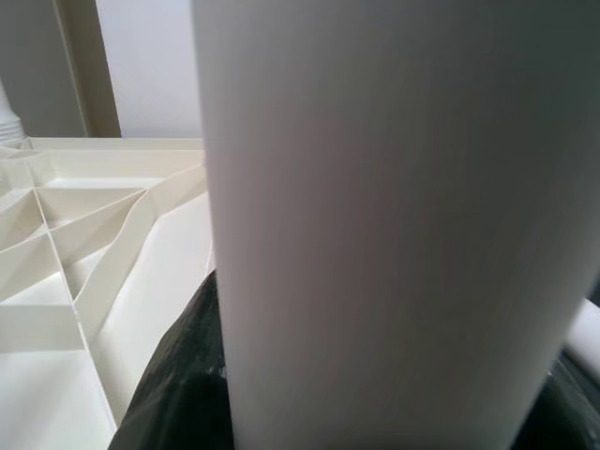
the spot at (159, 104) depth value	46.0 centimetres
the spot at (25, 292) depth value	23.1 centimetres
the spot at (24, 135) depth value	40.8 centimetres
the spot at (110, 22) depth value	42.7 centimetres
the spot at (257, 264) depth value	5.8 centimetres
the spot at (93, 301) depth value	22.4 centimetres
